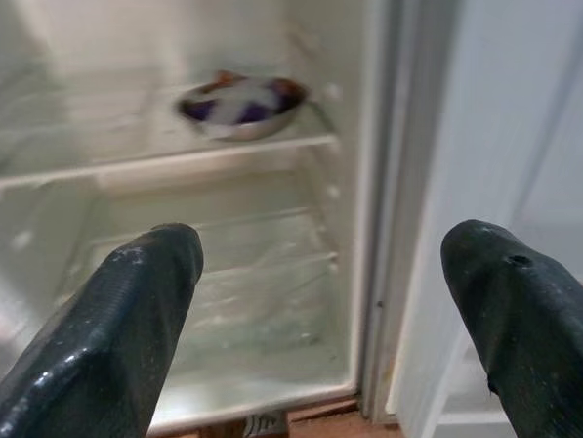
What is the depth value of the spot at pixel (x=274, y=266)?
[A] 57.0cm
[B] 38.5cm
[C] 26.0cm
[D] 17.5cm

A

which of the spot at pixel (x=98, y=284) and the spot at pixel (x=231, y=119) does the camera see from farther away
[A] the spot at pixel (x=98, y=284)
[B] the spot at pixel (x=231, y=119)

B

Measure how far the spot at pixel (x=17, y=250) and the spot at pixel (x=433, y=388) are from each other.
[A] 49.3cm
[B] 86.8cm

A

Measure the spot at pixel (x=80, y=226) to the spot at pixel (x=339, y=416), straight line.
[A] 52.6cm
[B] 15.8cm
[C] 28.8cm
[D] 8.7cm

A

